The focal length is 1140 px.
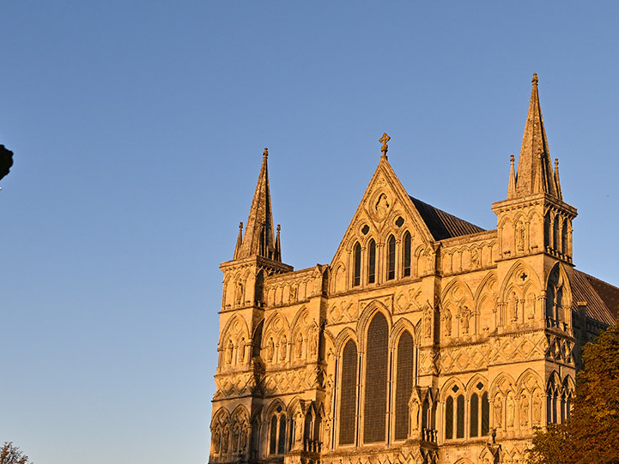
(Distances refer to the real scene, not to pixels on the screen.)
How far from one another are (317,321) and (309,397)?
4.03 meters

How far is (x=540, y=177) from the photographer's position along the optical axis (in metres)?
53.5

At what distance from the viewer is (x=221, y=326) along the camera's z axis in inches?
2581

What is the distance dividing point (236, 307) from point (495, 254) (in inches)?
676

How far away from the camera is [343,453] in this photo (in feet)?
188

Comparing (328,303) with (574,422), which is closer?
(574,422)

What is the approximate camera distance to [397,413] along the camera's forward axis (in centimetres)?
5604

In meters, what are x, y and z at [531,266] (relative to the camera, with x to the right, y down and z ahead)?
(10.26, 1.61, 52.04)

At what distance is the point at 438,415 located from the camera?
5393 cm

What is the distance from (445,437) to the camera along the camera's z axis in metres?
53.3

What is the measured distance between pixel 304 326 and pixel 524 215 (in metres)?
14.8

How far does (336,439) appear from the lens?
5816cm

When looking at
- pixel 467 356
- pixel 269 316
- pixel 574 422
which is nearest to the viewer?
pixel 574 422

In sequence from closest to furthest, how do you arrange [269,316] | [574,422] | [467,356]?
[574,422] < [467,356] < [269,316]

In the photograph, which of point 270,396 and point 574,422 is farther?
point 270,396

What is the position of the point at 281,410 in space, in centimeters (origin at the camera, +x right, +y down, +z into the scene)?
(-139, 943, 6148)

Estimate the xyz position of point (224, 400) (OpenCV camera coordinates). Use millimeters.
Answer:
(-4484, 9163, 63537)

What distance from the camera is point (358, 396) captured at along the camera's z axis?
191 feet

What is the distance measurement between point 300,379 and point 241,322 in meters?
5.51

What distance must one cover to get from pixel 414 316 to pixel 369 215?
6.70 metres

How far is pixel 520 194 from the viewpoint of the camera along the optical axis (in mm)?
53596

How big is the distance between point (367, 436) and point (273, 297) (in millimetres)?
10854
